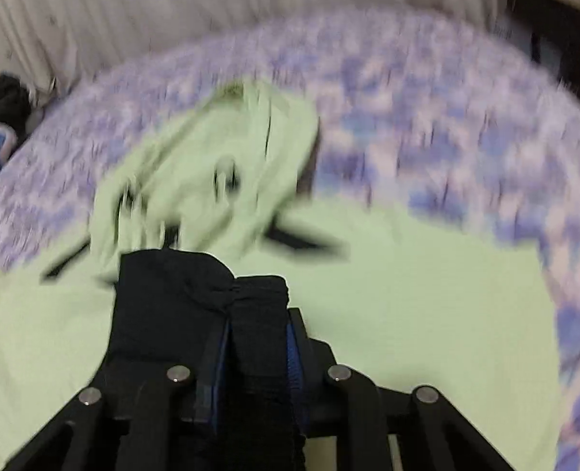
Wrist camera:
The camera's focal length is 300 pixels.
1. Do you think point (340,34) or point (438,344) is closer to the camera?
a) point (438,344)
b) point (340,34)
a) point (438,344)
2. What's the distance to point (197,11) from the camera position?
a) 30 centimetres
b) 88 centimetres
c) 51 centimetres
b) 88 centimetres
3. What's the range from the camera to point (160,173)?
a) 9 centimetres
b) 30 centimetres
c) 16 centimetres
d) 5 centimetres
b) 30 centimetres
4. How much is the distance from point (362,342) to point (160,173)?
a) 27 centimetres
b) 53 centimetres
a) 27 centimetres
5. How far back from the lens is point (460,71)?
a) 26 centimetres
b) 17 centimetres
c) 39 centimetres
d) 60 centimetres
c) 39 centimetres
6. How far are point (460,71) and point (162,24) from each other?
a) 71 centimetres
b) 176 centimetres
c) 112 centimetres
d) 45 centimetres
c) 112 centimetres
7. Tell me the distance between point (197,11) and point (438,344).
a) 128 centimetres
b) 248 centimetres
a) 128 centimetres
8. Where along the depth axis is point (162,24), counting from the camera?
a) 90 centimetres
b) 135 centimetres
a) 90 centimetres
